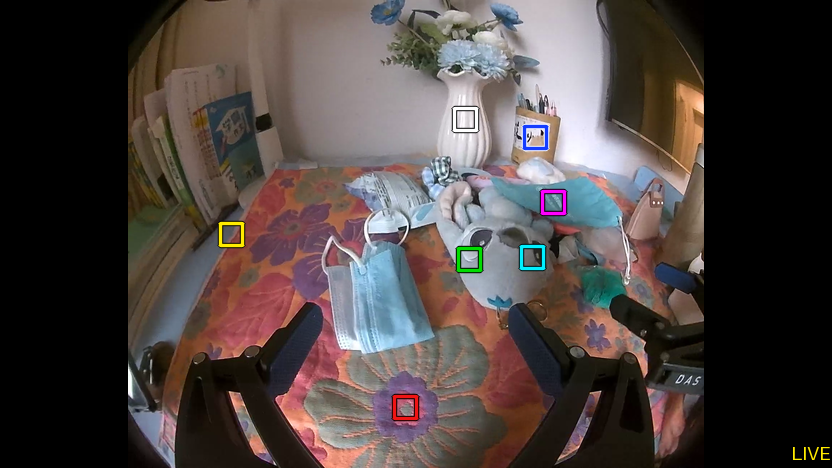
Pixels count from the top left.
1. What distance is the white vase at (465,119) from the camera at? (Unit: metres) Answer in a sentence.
The white vase at (465,119) is at a depth of 0.283 m.
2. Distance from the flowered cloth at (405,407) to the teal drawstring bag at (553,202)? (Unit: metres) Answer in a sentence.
A string stretched from the teal drawstring bag at (553,202) to the flowered cloth at (405,407) would measure 0.215 m.
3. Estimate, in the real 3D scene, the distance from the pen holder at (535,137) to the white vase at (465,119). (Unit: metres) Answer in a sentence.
As the crow flies, the pen holder at (535,137) to the white vase at (465,119) is 0.166 m.
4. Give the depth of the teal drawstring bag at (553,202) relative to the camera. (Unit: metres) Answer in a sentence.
From where the picture was taken, the teal drawstring bag at (553,202) is about 0.186 m away.
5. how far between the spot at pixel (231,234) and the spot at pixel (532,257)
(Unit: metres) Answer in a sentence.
The vector from the spot at pixel (231,234) to the spot at pixel (532,257) has a length of 0.377 m.
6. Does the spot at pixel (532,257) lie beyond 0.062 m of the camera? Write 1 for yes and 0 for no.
1
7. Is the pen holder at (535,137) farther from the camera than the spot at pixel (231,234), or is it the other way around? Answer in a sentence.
When the pen holder at (535,137) and the spot at pixel (231,234) are compared by camera distance, the farther is the pen holder at (535,137).
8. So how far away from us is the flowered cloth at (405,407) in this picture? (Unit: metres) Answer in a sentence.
Relative to the camera, the flowered cloth at (405,407) sits at a depth of 0.106 m.
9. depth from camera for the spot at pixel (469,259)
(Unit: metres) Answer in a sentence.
In camera coordinates, the spot at pixel (469,259) has a depth of 0.148 m.
